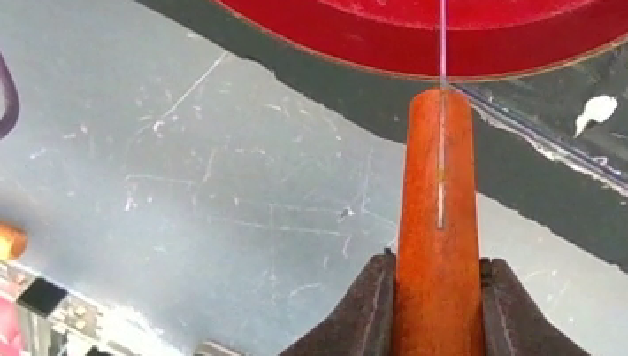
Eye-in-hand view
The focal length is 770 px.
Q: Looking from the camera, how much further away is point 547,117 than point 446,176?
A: 20.9 centimetres
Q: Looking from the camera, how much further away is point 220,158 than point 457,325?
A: 37.2 centimetres
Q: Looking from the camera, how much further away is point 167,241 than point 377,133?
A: 18.0 centimetres
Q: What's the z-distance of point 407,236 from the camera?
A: 13.2 centimetres
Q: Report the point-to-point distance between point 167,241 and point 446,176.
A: 46.5 centimetres
